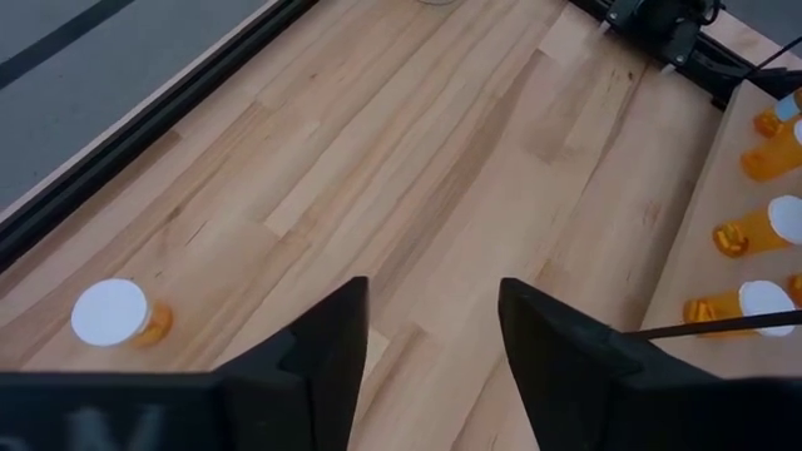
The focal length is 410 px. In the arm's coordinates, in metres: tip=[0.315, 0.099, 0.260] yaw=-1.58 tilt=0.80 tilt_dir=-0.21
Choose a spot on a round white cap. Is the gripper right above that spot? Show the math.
Round white cap: at (765, 298)
Going straight down, the gripper lands at: (357, 378)
Offset right in the image ≈ 0.325 m
Offset up in the image ≈ 0.055 m
Image right, in the arm's axes = (cos(yaw), sin(yaw)) = (cos(-1.58), sin(-1.58)) = (-0.009, -1.000)
Image up, in the arm's axes = (-sin(yaw), cos(yaw)) = (1.000, -0.009)
Move = offset right × image right + offset up × image up = 0.325 × (-0.009, -1.000) + 0.055 × (1.000, -0.009) = (0.052, -0.325) m
Goal = tip + move = (0.315, 0.099) + (0.052, -0.325) = (0.367, -0.226) m
Length of the move = √(0.052² + (-0.325)²) = 0.329 m
Lined up (within 0.02 m)? 0.329 ≥ 0.02, so no
